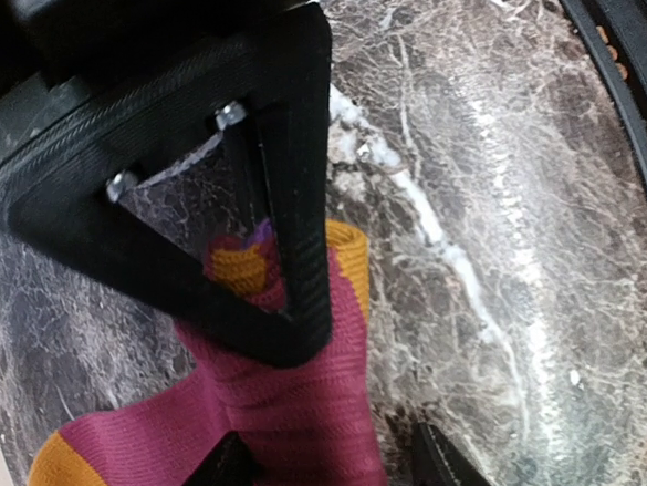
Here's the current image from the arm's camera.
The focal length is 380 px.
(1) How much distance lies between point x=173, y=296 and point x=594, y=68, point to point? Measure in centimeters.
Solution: 14.8
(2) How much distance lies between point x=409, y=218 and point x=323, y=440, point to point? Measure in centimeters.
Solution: 6.6
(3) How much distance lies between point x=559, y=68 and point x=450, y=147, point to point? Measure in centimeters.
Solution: 5.3
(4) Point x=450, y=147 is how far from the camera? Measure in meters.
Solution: 0.110
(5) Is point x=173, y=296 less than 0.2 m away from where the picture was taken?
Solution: yes
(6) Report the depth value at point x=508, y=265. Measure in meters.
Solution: 0.103
